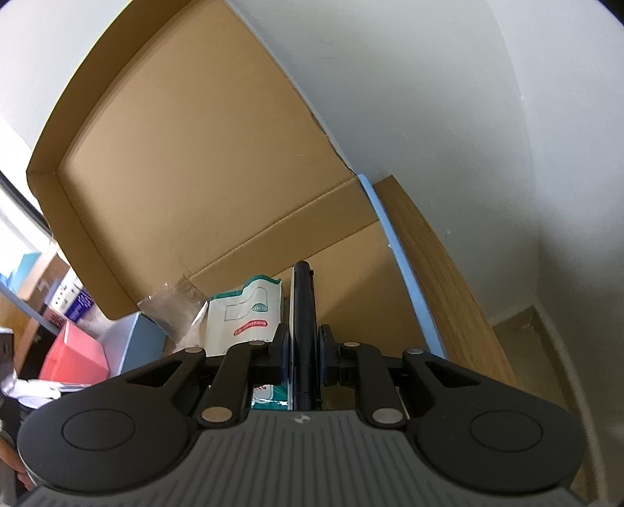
- estimated depth of pixel 346,304: 22.2 cm.
- sensor-to-pixel 191,316 distance: 31.3 cm.
- camera-to-pixel 421,86 distance: 24.4 cm.
- pixel 114,191 z distance from camera: 26.7 cm.
- range to pixel 249,69: 20.2 cm.
- range pixel 191,316 to pixel 249,69: 26.4 cm.
